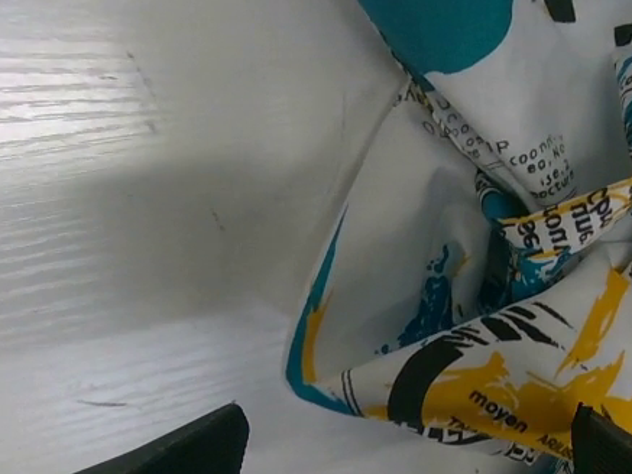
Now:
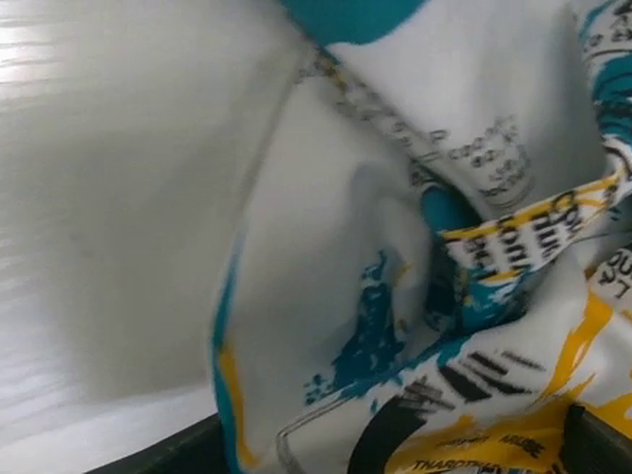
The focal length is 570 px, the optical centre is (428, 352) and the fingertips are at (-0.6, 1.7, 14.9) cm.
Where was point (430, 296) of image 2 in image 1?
[483, 290]
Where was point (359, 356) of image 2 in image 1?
[421, 334]
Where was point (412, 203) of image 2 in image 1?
[475, 203]
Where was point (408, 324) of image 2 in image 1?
[464, 309]
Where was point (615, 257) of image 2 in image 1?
out of view
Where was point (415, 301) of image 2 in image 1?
[471, 288]
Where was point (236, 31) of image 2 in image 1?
[348, 68]
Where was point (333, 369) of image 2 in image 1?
[398, 342]
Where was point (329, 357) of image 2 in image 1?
[395, 332]
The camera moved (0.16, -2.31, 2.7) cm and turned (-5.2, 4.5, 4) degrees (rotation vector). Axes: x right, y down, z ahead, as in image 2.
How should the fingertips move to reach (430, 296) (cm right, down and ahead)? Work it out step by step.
In image 1: (483, 290)
Lens distortion: small
With the camera's turn undone = (483, 290) rotated by (5.2, -4.5, -4) degrees = (432, 235)
Parallax in y = 235 − 296 = -61 px
Pixels from centre = 235 − 352 = -117 px
Depth = (focal length × move down − pixels from centre × move ahead) ÷ parallax = (570 × (-2.31) − (-117) × 2.7) ÷ (-61) = (-1316.7 − (-315.9)) ÷ (-61) = -1000.8 ÷ (-61) = 16.4 cm
Right of the camera = (x − centre x) × depth ÷ focal length = (430 − 428) × 16.4 ÷ 570 = 0.1 cm
Down from the camera = (y − centre y) × depth ÷ focal length = (296 − 352) × 16.4 ÷ 570 = -1.6 cm
From the fingertips = (right, down, depth) − fingertips = (0.1, -1.6, 16.4) − (-0.6, 1.7, 14.9) = (0.7, -3.3, 1.5) cm
Would the fingertips close on that exact spot? no
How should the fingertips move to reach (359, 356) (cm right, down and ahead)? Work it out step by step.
In image 1: (421, 334)
Lens distortion: small
With the camera's turn undone = (421, 334) rotated by (5.2, -4.5, -4) degrees = (373, 284)
Parallax in y = 284 − 356 = -72 px
Pixels from centre = 284 − 352 = -68 px
Depth = (focal length × move down − pixels from centre × move ahead) ÷ parallax = (570 × (-2.31) − (-68) × 2.7) ÷ (-72) = (-1316.7 − (-183.6)) ÷ (-72) = -1133.1 ÷ (-72) = 15.7 cm
Right of the camera = (x − centre x) × depth ÷ focal length = (359 − 428) × 15.7 ÷ 570 = -1.9 cm
Down from the camera = (y − centre y) × depth ÷ focal length = (356 − 352) × 15.7 ÷ 570 = 0.1 cm
From the fingertips = (right, down, depth) − fingertips = (-1.9, 0.1, 15.7) − (-0.6, 1.7, 14.9) = (-1.3, -1.6, 0.8) cm
Would the fingertips close on that exact spot? no
